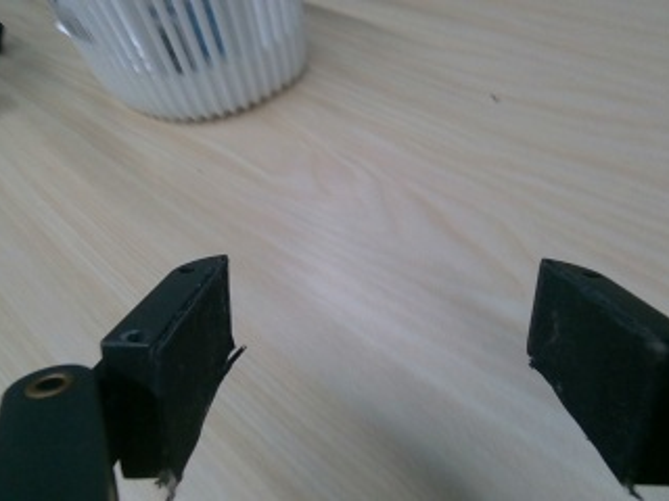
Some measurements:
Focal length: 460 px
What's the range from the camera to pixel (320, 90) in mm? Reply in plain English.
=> Its depth is about 267 mm.
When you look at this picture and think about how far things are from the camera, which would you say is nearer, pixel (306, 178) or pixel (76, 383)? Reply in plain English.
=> Pretty sure it's pixel (76, 383).
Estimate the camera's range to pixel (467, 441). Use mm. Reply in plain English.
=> The depth is 145 mm.
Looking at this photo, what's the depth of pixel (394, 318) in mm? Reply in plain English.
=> 173 mm or so.
